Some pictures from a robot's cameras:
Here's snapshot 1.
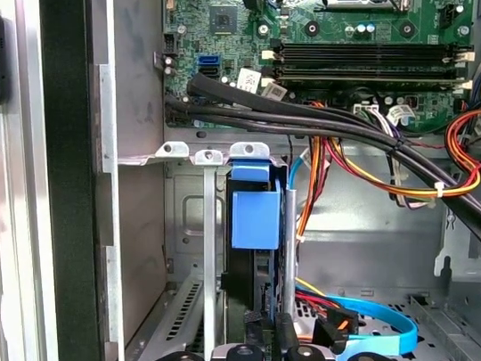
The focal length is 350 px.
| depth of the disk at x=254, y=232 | 15.7 centimetres |
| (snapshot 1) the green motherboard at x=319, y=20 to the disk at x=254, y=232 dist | 20.2 centimetres |
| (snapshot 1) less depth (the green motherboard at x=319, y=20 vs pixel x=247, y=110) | pixel x=247, y=110 |
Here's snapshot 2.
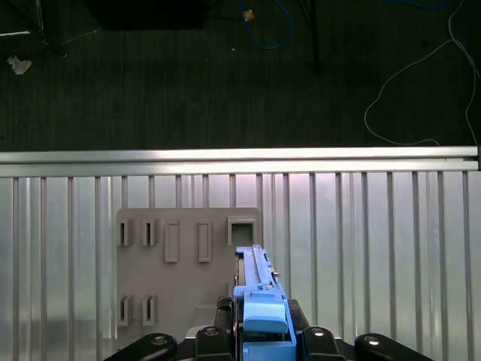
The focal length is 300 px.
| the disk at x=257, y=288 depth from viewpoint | 14.1 centimetres |
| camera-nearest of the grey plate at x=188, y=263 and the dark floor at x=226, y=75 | the grey plate |
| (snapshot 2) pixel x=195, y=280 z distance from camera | 42.6 centimetres |
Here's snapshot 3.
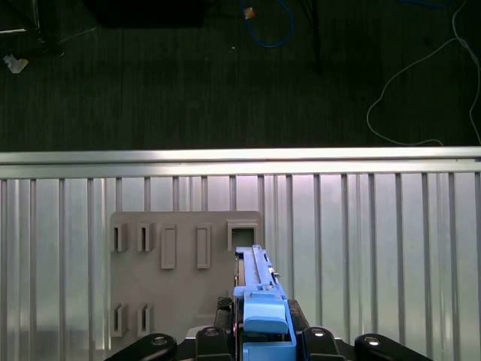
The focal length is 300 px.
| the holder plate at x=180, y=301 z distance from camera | 40.3 centimetres |
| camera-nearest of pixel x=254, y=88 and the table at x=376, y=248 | the table at x=376, y=248 |
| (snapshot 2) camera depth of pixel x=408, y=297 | 44.8 centimetres |
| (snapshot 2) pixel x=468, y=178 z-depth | 45.5 centimetres |
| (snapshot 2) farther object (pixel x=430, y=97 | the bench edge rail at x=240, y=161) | pixel x=430, y=97 |
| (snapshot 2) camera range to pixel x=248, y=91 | 129.1 centimetres |
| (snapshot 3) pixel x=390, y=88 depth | 129.6 centimetres |
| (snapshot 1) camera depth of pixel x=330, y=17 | 27.8 centimetres |
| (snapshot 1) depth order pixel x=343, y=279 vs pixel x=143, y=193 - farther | pixel x=343, y=279 |
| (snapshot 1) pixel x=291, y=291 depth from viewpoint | 16.9 centimetres |
